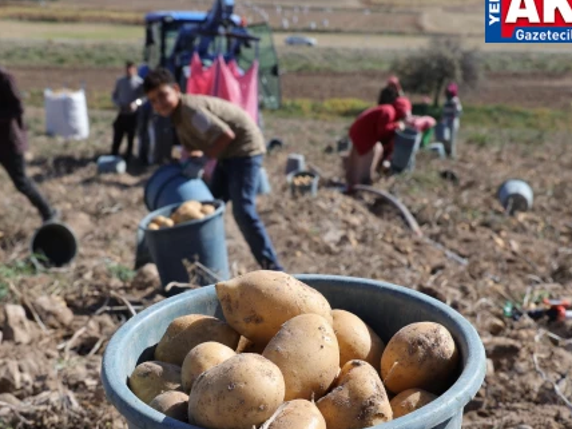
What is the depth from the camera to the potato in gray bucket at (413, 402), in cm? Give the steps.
Edges: (393, 416), (437, 395)
Physical size across the line of sight: about 10.9 cm
Apparent size = sqrt((437 - 393)^2 + (416 - 395)^2) = 49 px
Focal length: about 750 px
Distance = focal length * physical size / apparent size = 750 * 10.9 / 49 = 166.8 cm
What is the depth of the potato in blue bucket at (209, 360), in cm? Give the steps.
Edges: (182, 386), (232, 348)
Physical size across the line of sight: about 14.5 cm
Apparent size = sqrt((232 - 182)^2 + (386 - 348)^2) = 63 px
Distance = focal length * physical size / apparent size = 750 * 14.5 / 63 = 172.6 cm
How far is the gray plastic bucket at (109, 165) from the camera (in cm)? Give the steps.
Edges: (96, 164), (126, 164)
Physical size across the line of sight: about 36.6 cm
Apparent size = 126 - 96 = 30 px
Distance = focal length * physical size / apparent size = 750 * 36.6 / 30 = 915.0 cm
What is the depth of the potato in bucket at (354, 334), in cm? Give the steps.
Edges: (342, 309), (342, 366)
Physical size across the line of sight: about 14.3 cm
Apparent size = 366 - 309 = 57 px
Distance = focal length * physical size / apparent size = 750 * 14.3 / 57 = 188.2 cm
